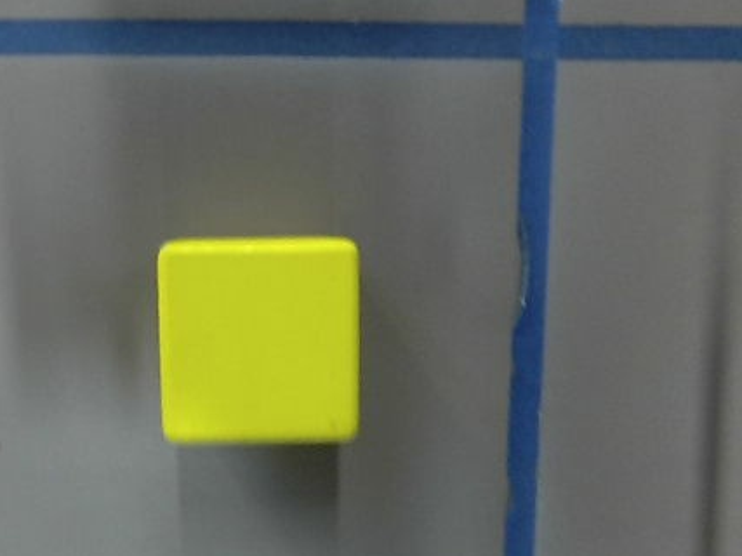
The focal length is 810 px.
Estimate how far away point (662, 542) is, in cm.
26.5
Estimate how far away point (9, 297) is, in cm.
24.5
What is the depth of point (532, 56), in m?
0.236
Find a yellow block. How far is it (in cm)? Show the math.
Pixel: (258, 339)
Opposite edges: (258, 237), (258, 443)
Size in the image = 443 − 237 = 206 px
Physical size ≈ 5.1 cm
Distance from the camera = focal length × physical size / size in the image = 810 × 5.1 / 206 = 20.1 cm
